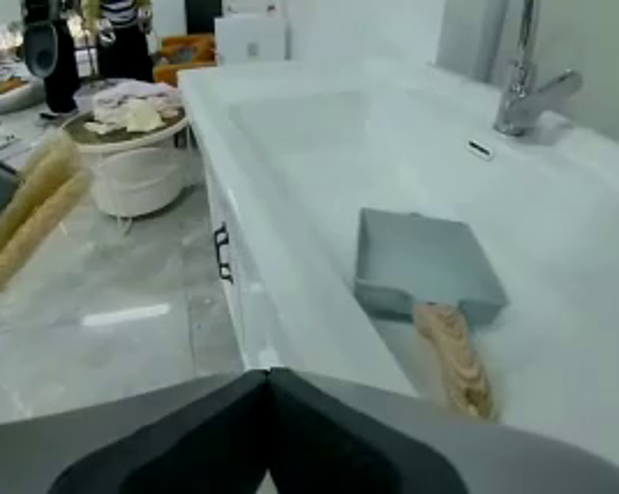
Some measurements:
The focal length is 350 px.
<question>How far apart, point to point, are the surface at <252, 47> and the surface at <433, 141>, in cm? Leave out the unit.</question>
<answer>120.6</answer>
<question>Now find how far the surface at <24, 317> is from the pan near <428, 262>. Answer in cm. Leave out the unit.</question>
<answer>138.7</answer>
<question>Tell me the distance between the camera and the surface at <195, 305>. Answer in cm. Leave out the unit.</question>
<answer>123.6</answer>
